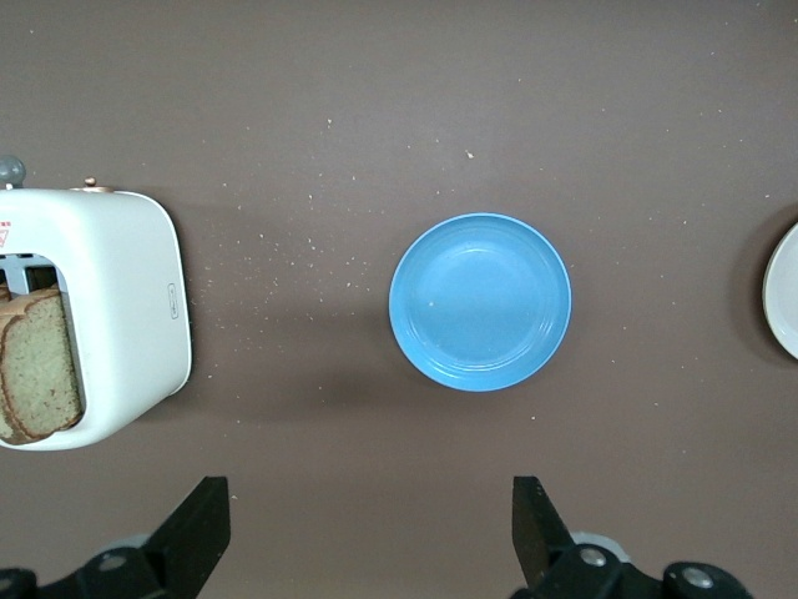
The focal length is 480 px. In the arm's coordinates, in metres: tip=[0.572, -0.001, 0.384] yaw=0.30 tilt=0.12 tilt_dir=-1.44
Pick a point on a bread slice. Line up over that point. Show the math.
Bread slice: at (40, 398)
Where the gripper would land: (400, 291)
Offset right in the picture ≈ -0.269 m
Offset up in the picture ≈ -0.045 m
Picture right, in the arm's axes = (cos(yaw), sin(yaw)) = (cos(0.30), sin(0.30)) = (0.955, 0.296)
Picture up, in the arm's axes = (-sin(yaw), cos(yaw)) = (-0.296, 0.955)
Move = offset right * picture right + offset up * picture up = -0.269 * (0.955, 0.296) + (-0.045) * (-0.296, 0.955) = (-0.244, -0.123) m
Goal = tip + move = (0.572, -0.001) + (-0.244, -0.123) = (0.328, -0.124) m
Distance to move = sqrt((-0.244)^2 + (-0.123)^2) = 0.273 m
Lined up to begin with (within 0.02 m)? 0.273 >= 0.02, so no
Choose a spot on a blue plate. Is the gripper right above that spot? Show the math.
Blue plate: at (480, 287)
Where the gripper would land: (400, 291)
Offset right in the picture ≈ 0.089 m
Offset up in the picture ≈ 0.001 m
Picture right, in the arm's axes = (cos(yaw), sin(yaw)) = (cos(0.30), sin(0.30)) = (0.955, 0.296)
Picture up, in the arm's axes = (-sin(yaw), cos(yaw)) = (-0.296, 0.955)
Move = offset right * picture right + offset up * picture up = 0.089 * (0.955, 0.296) + 0.001 * (-0.296, 0.955) = (0.085, 0.027) m
Goal = tip + move = (0.572, -0.001) + (0.085, 0.027) = (0.657, 0.026) m
Distance to move = sqrt(0.085^2 + 0.027^2) = 0.089 m
Lined up (within 0.02 m)? 0.089 >= 0.02, so no
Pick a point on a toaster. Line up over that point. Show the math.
Toaster: at (95, 242)
Where the gripper would land: (400, 291)
Offset right in the picture ≈ -0.247 m
Offset up in the picture ≈ 0.068 m
Picture right, in the arm's axes = (cos(yaw), sin(yaw)) = (cos(0.30), sin(0.30)) = (0.955, 0.296)
Picture up, in the arm's axes = (-sin(yaw), cos(yaw)) = (-0.296, 0.955)
Move = offset right * picture right + offset up * picture up = -0.247 * (0.955, 0.296) + 0.068 * (-0.296, 0.955) = (-0.256, -0.008) m
Goal = tip + move = (0.572, -0.001) + (-0.256, -0.008) = (0.316, -0.009) m
Distance to move = sqrt((-0.256)^2 + (-0.008)^2) = 0.256 m
Lined up to begin with (within 0.02 m)? 0.256 >= 0.02, so no
